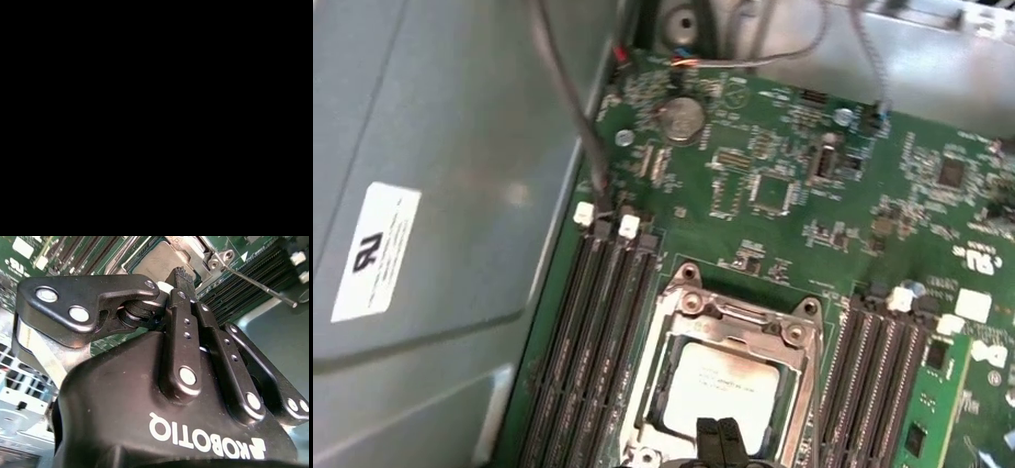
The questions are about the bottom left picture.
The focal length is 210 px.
<question>What's the depth of pixel (x=190, y=236) in this frame? Round it.</question>
<answer>15 cm</answer>
<question>How much distance separates the camera from pixel (x=97, y=257)? Round it.</question>
<answer>17 cm</answer>
<question>How far away from the viewer does pixel (x=122, y=429) sit? Round it.</question>
<answer>5 cm</answer>
<question>How far into the scene is pixel (x=183, y=301), counting from the camera? Round it.</question>
<answer>10 cm</answer>
